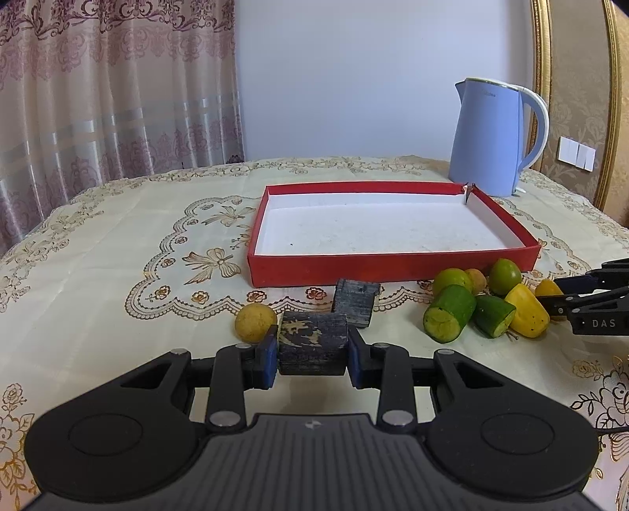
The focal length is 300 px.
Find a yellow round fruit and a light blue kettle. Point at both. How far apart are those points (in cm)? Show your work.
Yellow round fruit: at (252, 323), depth ≈ 20.0 cm
Light blue kettle: at (488, 158), depth ≈ 47.3 cm
Difference across the image ≈ 45.4 cm
Depth difference = 47.3 - 20.0 = 27.3 cm
Straight-line distance = √(difference across the image² + depth difference²) = √(45.4² + 27.3²) = 53.0 cm
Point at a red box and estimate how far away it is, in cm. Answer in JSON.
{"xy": [324, 233], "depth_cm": 35.1}
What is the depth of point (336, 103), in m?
1.14
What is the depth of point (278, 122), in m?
1.25
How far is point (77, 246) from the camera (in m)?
0.34
